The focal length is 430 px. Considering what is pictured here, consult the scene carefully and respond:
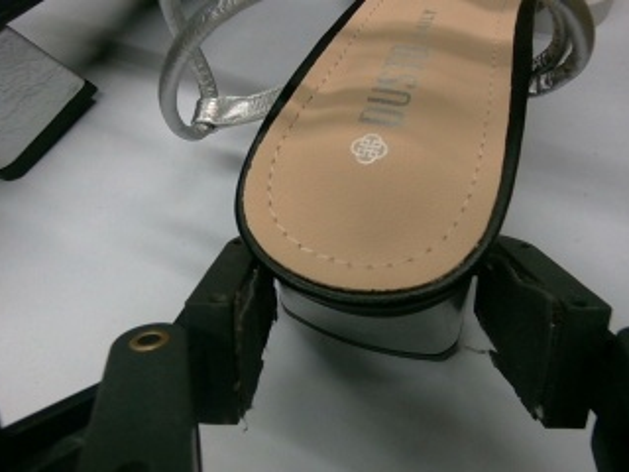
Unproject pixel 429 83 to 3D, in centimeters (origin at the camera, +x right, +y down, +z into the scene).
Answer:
(2.5, -3.2, 8.9)

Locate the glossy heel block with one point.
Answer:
[370, 327]

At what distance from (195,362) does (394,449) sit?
0.199ft

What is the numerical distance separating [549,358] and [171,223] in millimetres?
118

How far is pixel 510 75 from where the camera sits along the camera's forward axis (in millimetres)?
86

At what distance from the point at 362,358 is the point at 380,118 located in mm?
64

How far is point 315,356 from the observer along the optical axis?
0.117 meters

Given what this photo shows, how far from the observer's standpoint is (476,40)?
93 millimetres

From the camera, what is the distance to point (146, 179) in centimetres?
15.5

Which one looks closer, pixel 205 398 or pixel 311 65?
pixel 205 398

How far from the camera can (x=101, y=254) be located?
5.62 inches

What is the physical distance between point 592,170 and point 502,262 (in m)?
0.080

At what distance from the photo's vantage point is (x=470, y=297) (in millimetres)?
103

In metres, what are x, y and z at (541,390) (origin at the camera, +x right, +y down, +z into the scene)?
(0.037, 0.025, 0.068)

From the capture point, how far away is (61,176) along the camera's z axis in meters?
0.161

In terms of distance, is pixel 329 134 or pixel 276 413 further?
pixel 276 413

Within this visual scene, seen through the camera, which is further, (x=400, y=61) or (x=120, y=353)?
(x=400, y=61)

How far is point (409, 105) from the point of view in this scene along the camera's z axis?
8.7 cm
